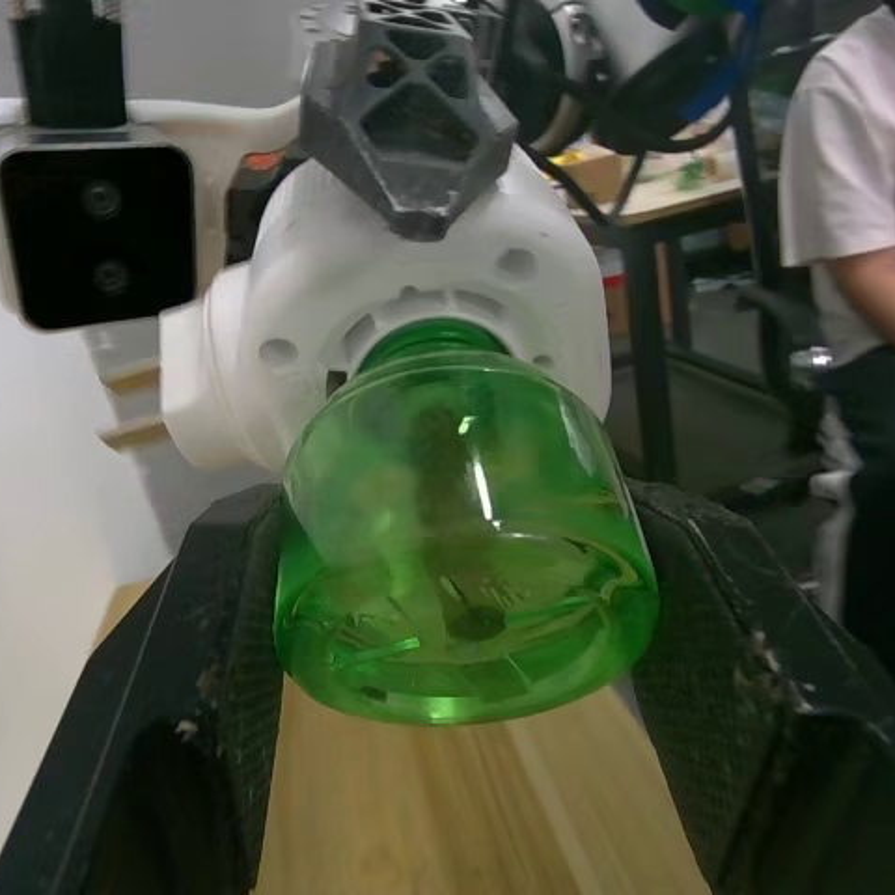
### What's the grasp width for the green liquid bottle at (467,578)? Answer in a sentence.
To fit around the green liquid bottle at (467,578), the fingers should spread 0.038 metres.

